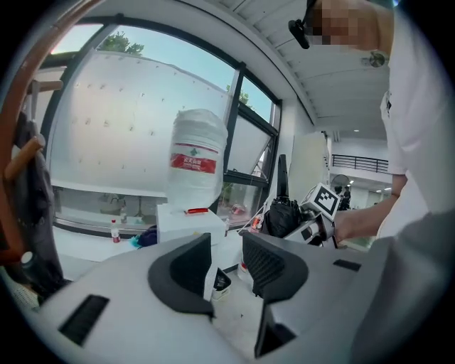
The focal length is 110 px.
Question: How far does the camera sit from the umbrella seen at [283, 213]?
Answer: The umbrella seen at [283, 213] sits about 0.205m away.

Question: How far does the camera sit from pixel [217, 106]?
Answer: Pixel [217, 106] sits about 1.024m away.

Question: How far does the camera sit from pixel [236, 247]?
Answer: Pixel [236, 247] sits about 0.976m away.

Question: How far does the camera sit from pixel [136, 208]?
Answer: Pixel [136, 208] sits about 0.780m away.

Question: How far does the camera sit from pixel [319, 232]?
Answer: Pixel [319, 232] sits about 0.169m away.

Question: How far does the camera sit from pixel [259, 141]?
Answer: Pixel [259, 141] sits about 1.514m away.

